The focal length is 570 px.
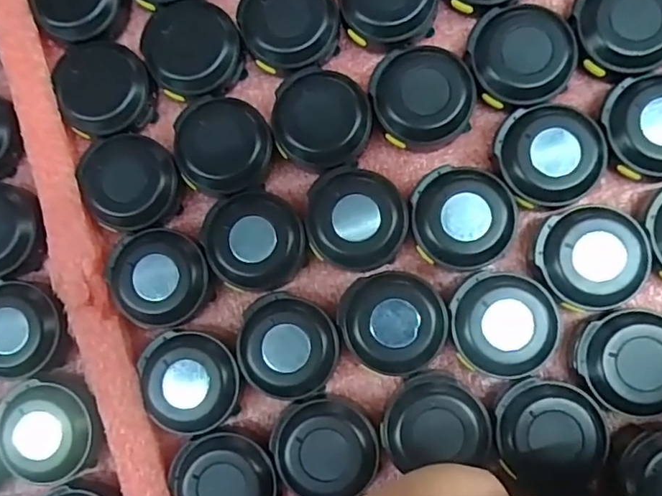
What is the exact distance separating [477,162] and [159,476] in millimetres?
132

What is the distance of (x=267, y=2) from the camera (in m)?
0.171

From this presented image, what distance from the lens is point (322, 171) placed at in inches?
6.80

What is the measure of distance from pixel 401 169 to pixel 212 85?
0.063m

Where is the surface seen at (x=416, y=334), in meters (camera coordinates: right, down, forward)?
(0.024, 0.024, 0.161)

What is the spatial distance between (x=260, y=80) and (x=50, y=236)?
8.0 cm

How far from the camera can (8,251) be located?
168 mm

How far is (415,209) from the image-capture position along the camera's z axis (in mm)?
166

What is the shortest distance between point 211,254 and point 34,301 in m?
0.055

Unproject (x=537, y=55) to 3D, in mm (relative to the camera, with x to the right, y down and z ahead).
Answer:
(59, -55, 166)

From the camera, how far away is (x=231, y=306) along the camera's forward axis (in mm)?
177

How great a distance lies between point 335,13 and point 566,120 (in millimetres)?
74

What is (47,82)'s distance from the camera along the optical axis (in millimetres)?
175

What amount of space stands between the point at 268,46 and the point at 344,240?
0.063 meters

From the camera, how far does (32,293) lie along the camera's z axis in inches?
6.64

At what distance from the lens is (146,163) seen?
6.69 inches

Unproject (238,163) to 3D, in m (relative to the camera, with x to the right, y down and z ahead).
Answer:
(-0.027, -0.025, 0.171)

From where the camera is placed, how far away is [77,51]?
176 millimetres
